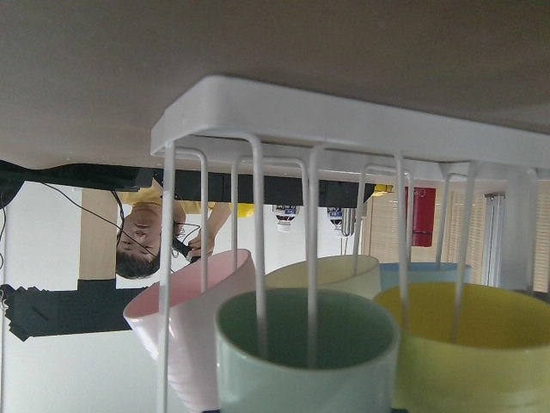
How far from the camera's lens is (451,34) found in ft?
0.249

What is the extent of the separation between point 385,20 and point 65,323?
1230 mm

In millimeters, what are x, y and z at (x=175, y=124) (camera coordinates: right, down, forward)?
(-36, -31, 146)

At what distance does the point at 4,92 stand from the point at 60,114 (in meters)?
0.038

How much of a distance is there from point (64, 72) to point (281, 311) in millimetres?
118

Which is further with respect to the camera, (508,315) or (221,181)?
(221,181)

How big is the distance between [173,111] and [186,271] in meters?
0.139

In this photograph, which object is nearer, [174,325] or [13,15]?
[13,15]

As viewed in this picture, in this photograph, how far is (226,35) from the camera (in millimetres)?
82

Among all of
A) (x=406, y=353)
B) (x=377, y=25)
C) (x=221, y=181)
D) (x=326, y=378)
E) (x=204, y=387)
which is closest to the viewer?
(x=377, y=25)

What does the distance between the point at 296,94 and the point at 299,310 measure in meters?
0.094

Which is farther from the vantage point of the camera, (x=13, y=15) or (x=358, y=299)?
(x=358, y=299)

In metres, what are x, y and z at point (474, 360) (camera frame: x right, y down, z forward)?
(0.068, 0.052, 0.135)

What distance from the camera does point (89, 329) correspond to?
1112 millimetres

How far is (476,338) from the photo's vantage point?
187mm

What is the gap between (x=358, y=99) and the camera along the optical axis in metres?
0.127

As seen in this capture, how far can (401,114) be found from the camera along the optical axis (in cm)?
13.5

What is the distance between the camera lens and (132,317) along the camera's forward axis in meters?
0.200

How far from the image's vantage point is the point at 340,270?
25.5cm

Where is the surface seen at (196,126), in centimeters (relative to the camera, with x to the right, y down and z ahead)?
(-2.4, -2.4, 11.9)

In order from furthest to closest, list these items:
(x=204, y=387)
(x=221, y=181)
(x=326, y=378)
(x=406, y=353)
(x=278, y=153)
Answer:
(x=221, y=181), (x=278, y=153), (x=204, y=387), (x=406, y=353), (x=326, y=378)

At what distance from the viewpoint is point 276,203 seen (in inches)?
26.43

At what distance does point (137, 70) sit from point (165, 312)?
0.100 m
